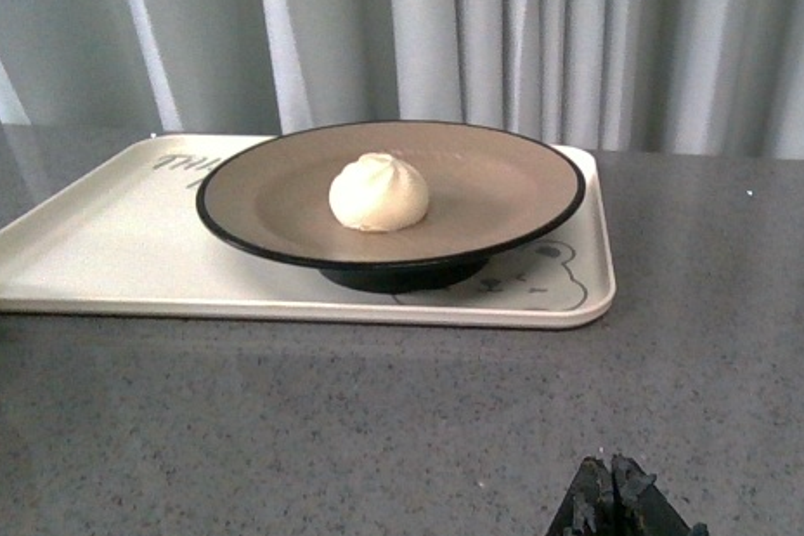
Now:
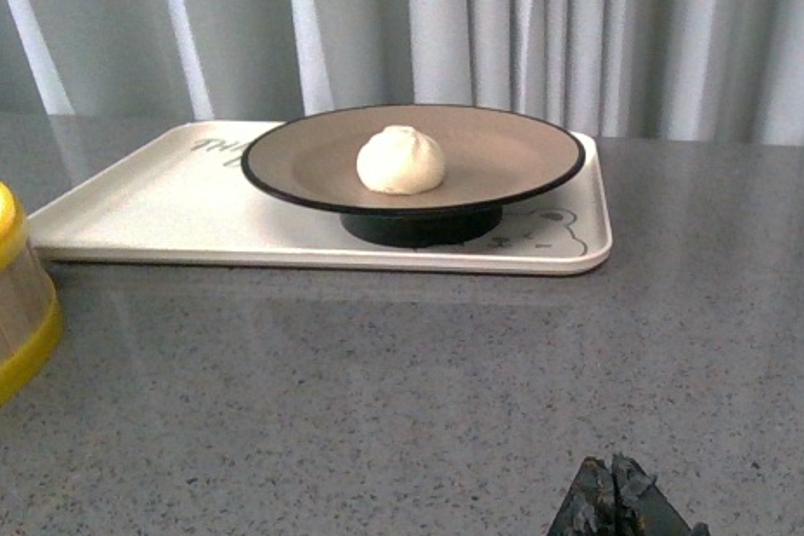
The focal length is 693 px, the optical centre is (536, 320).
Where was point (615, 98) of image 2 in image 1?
[617, 108]
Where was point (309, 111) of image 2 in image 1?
[284, 123]
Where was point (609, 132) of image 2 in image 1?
[609, 145]
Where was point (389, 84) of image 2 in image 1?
[371, 92]
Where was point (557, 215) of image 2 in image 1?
[553, 251]
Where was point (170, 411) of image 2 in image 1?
[97, 520]
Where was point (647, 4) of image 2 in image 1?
[652, 7]
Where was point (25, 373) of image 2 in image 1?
out of view
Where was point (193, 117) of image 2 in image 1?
[160, 127]
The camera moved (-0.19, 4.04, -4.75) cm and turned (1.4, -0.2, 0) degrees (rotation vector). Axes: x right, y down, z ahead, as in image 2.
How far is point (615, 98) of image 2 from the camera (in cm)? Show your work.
Match in image 1: (617, 108)
Lens distortion: small
Corrected for the turn = (617, 108) rotated by (-1.4, 0.2, 0) degrees = (619, 126)
Shift in y = 126 - 98 = 28 px
Pixels from centre = 126 - 320 = -194 px
Depth = (focal length × move down - pixels from centre × move ahead) / shift = (693 × 4.04 - (-194) × (-4.75)) / 28 = (2799.72 - 921.5) / 28 = 1878.22 / 28 = 67.1 cm
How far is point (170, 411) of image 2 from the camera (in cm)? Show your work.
Match in image 1: (97, 520)
Lens distortion: small
Corrected for the turn = (97, 520) rotated by (-1.4, 0.2, 0) degrees = (97, 538)
Shift in y = 538 - 411 = 127 px
Pixels from centre = 538 - 320 = 218 px
Depth = (focal length × move down - pixels from centre × move ahead) / shift = (693 × 4.04 - 218 × (-4.75)) / 127 = (2799.72 - (-1035.5)) / 127 = 3835.22 / 127 = 30.2 cm
